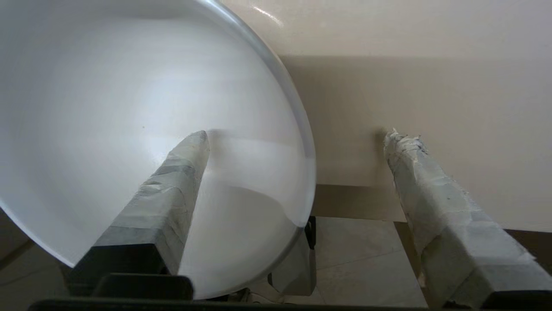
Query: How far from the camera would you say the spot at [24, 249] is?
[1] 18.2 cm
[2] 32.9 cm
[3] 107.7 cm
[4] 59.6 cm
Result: [3] 107.7 cm
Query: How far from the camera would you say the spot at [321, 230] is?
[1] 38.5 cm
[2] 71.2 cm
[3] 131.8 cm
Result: [3] 131.8 cm
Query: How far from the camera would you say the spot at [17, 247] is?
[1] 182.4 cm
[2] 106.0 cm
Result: [2] 106.0 cm
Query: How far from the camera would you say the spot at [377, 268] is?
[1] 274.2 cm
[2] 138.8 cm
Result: [2] 138.8 cm
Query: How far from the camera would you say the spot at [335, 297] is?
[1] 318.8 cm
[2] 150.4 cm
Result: [2] 150.4 cm
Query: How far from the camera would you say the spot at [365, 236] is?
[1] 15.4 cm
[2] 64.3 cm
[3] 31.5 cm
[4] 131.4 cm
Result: [4] 131.4 cm
